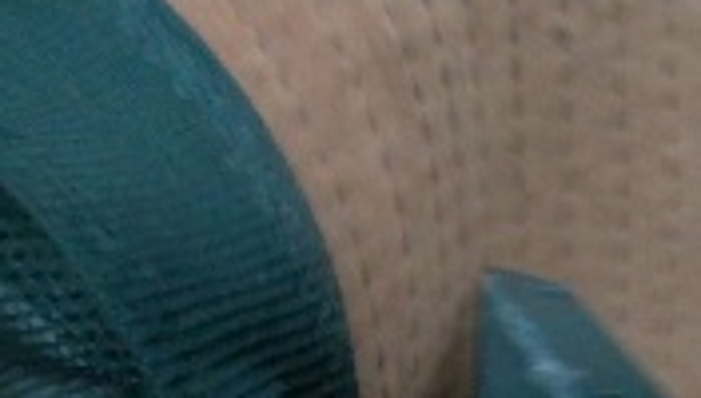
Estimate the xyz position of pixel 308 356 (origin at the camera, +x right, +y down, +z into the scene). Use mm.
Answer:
(-4, 16, 89)

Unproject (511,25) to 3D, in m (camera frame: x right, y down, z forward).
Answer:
(0.022, -0.024, 0.128)

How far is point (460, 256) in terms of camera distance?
117 mm

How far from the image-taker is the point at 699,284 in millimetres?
147

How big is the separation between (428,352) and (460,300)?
11 millimetres

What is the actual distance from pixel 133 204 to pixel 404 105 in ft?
0.124

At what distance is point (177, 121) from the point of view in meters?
0.088

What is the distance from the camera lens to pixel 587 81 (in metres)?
0.138

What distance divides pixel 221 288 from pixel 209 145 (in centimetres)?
1.4

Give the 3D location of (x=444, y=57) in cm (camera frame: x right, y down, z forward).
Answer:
(1.2, -1.8, 11.6)

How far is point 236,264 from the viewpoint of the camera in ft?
0.286

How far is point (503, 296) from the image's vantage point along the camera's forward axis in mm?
102

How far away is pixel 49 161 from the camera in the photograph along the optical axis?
8.6 centimetres

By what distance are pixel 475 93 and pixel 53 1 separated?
0.187ft

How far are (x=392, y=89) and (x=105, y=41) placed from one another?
0.114 feet

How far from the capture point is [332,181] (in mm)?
95

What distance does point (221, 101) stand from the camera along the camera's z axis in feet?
0.291

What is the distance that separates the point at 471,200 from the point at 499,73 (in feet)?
0.063
